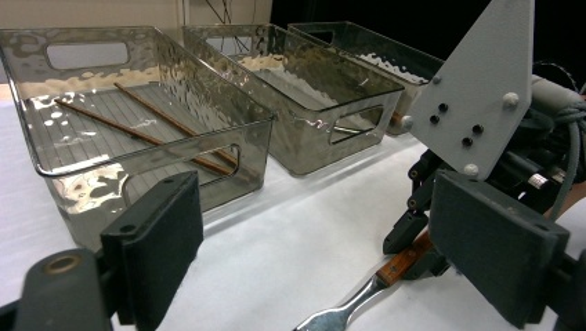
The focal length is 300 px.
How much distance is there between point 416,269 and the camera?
0.216 metres

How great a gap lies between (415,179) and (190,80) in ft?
0.852

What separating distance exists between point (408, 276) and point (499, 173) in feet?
0.326

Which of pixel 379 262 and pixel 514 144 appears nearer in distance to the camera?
pixel 514 144

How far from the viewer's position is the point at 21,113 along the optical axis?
0.192 metres

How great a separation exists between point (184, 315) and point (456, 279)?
201mm

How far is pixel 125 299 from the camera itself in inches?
2.64

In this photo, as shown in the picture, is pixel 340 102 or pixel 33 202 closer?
pixel 33 202

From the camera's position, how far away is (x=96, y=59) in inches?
14.10

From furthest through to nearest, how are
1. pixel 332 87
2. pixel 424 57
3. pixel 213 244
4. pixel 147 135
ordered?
1. pixel 424 57
2. pixel 332 87
3. pixel 147 135
4. pixel 213 244

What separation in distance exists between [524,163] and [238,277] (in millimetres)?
185

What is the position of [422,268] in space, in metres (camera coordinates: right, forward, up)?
(0.093, 0.214, -0.074)

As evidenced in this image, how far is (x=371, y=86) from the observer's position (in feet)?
1.230

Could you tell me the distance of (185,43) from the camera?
39.4cm

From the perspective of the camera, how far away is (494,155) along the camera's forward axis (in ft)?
0.508

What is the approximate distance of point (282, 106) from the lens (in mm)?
277

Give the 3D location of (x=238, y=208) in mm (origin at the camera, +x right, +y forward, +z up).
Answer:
(-46, 256, -37)

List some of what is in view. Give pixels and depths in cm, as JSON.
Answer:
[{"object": "fork", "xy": [360, 298], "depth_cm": 20.3}]
